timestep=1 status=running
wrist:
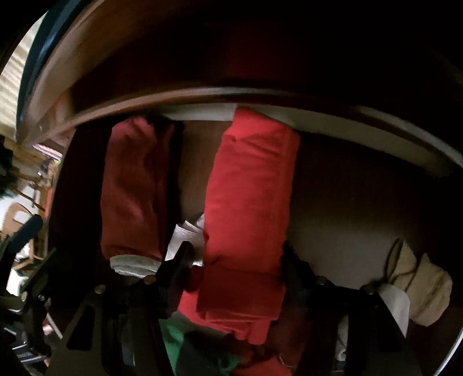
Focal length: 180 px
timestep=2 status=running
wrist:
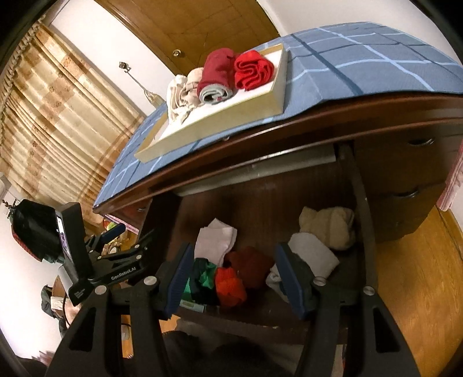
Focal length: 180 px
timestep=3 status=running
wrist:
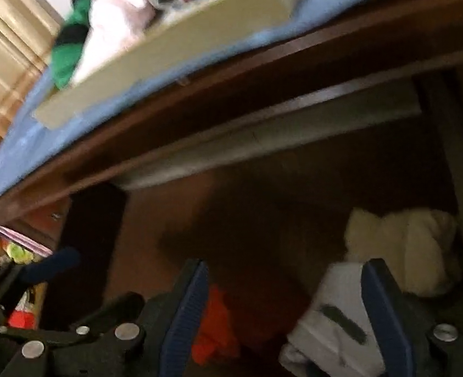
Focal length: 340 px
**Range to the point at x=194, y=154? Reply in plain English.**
Roughly 38.0 cm.

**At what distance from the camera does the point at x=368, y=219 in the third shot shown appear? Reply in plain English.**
Maybe 23.4 cm.

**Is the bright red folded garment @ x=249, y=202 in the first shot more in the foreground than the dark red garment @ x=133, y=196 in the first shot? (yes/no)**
yes

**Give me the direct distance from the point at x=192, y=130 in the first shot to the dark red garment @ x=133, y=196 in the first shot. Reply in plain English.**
Roughly 8.2 cm.

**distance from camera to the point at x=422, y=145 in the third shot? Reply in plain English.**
24.0 cm.

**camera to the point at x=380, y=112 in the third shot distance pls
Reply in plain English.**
I'd say 26.6 cm.

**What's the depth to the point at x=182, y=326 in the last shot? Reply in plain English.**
I'd estimate 8.9 cm.

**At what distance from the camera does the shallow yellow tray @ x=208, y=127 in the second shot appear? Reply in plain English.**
Approximately 21.5 cm.

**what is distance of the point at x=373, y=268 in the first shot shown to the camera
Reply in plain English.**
Roughly 10.0 cm.

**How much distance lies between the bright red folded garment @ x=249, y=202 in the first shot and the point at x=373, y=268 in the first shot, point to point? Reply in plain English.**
Looks like 11.5 cm.

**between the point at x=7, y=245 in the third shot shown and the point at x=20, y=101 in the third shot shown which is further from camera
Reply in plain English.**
Looks like the point at x=7, y=245 in the third shot shown.

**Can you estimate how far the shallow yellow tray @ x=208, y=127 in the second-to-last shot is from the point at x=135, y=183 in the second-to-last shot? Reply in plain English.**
They're about 20.5 cm apart.

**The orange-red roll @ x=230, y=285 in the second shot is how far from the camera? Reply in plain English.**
21.9 cm, roughly.

